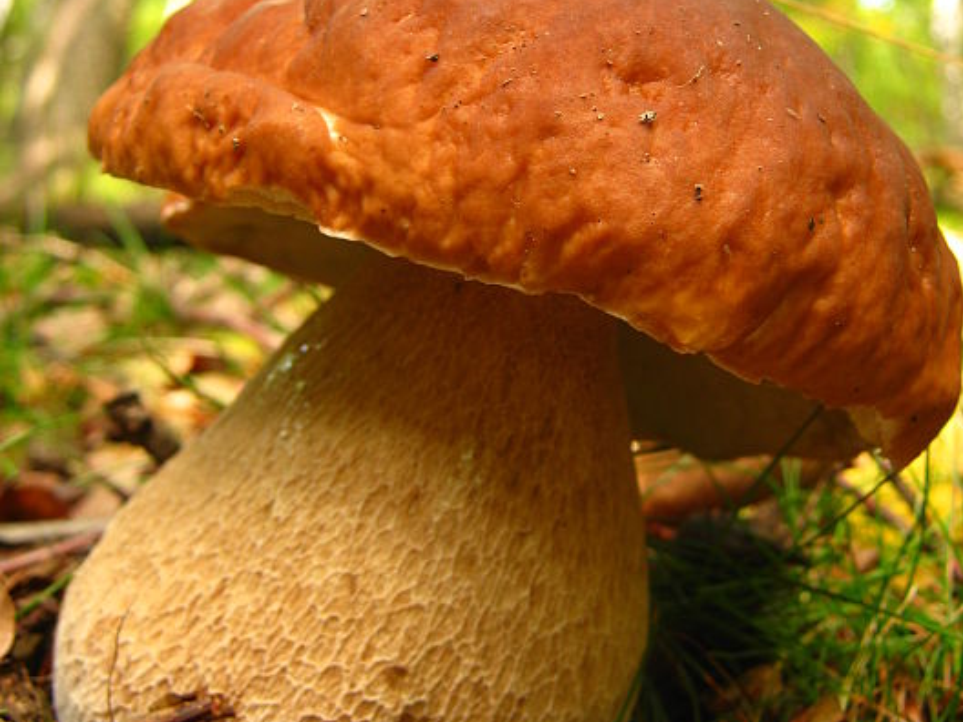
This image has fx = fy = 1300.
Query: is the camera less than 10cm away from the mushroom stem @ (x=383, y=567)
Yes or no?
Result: No.
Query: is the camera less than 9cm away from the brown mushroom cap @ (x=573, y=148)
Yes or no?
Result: No.
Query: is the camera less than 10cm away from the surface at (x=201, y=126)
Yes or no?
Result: No.
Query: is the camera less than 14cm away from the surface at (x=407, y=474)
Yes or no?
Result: No.
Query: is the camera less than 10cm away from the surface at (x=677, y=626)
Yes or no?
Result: No.
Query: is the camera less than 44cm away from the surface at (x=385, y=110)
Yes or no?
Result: Yes.
